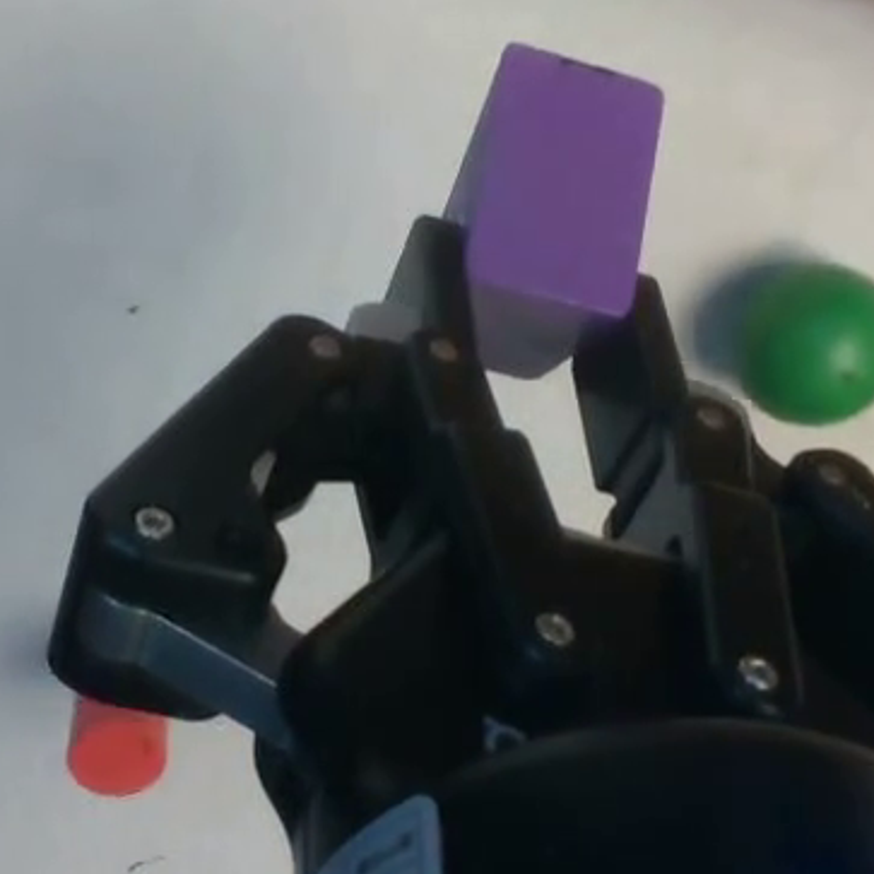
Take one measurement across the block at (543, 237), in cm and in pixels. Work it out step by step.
Actual span: about 4.7 cm
Edges: (503, 373), (594, 68)
Span in pixels = sqrt((594 - 503)^2 + (373 - 68)^2) = 318 px
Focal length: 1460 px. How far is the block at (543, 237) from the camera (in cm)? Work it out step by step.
Depth = focal length * actual span / span in pixels = 1460 * 4.7 / 318 = 21.6 cm
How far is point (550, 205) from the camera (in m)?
0.215
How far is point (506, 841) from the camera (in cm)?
11.4
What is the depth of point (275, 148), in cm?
37.6
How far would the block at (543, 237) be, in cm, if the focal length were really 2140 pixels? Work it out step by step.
Depth = focal length * actual span / span in pixels = 2140 * 4.7 / 318 = 31.6 cm
